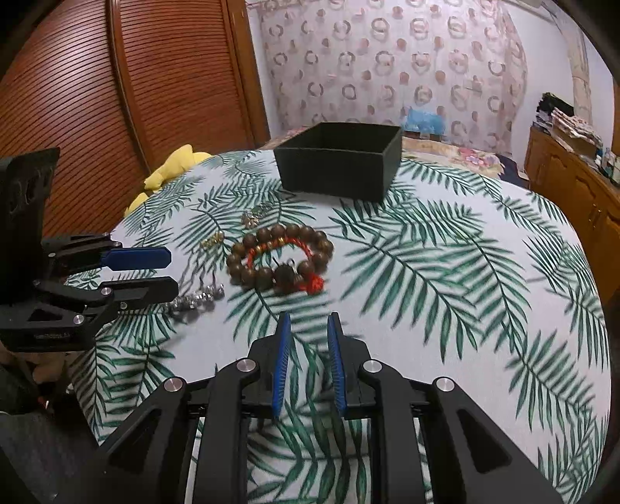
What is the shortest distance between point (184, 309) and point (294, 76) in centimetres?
236.1

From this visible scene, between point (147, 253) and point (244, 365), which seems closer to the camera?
point (244, 365)

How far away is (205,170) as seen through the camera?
0.422 metres

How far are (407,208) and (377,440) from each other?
224mm

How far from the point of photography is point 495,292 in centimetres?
14.2

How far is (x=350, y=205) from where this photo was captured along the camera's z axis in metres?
0.246

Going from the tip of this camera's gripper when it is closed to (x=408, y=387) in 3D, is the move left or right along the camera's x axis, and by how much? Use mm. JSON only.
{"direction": "right", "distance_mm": 32}

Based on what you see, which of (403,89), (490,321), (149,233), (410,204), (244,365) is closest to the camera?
(244,365)

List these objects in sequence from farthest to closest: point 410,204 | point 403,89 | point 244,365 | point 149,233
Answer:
point 403,89
point 149,233
point 410,204
point 244,365

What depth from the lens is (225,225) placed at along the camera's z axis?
0.841ft

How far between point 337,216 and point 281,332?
159 mm

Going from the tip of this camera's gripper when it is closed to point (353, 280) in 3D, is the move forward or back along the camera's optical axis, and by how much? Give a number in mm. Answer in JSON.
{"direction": "forward", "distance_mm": 46}

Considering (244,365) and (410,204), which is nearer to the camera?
(244,365)

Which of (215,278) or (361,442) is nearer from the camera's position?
(361,442)

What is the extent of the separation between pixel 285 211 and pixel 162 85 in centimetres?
105.2

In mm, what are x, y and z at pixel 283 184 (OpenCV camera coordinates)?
(-31, -96, 287)

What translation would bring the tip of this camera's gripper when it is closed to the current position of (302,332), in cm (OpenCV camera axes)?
(-0.5, 1.0, 2.2)

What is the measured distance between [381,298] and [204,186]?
1.094 ft

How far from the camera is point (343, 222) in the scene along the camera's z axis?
228 mm

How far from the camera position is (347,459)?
91mm

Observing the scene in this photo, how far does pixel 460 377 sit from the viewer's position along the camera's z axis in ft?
0.358

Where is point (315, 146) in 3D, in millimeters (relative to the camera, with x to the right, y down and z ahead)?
(10, -169, 324)

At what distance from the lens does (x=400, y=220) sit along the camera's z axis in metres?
0.217

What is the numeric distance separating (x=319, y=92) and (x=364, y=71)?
19.01 inches

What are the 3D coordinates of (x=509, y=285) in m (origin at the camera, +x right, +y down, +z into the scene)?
(0.163, 0.019, 0.143)

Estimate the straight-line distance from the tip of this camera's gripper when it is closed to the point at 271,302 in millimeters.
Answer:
52

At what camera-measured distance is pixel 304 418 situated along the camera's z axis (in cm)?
11.1
